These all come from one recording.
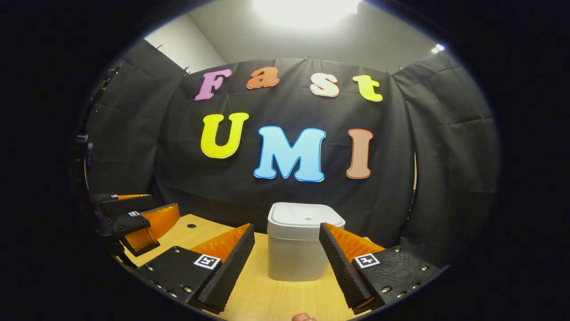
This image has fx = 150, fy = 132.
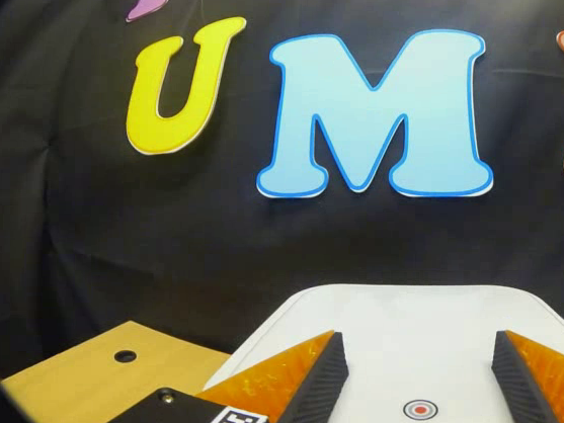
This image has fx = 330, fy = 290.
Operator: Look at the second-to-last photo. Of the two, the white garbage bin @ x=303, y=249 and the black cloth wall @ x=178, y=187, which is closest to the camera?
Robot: The white garbage bin.
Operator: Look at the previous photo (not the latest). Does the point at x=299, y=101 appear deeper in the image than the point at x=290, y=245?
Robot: Yes.
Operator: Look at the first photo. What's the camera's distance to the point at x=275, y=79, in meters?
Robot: Somewhere near 0.765 m.
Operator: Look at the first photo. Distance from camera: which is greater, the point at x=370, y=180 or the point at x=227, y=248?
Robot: I'd go with the point at x=370, y=180.
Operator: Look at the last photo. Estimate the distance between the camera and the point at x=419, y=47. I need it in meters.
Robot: I'd say 0.394 m.
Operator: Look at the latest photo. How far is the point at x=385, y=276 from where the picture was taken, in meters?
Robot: 0.463 m, roughly.
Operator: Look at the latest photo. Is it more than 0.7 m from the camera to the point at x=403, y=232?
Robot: No.
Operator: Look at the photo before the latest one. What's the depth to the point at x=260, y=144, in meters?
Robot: 0.720 m or so.
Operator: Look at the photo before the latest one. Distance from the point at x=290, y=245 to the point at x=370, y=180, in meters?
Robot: It comes to 0.638 m.
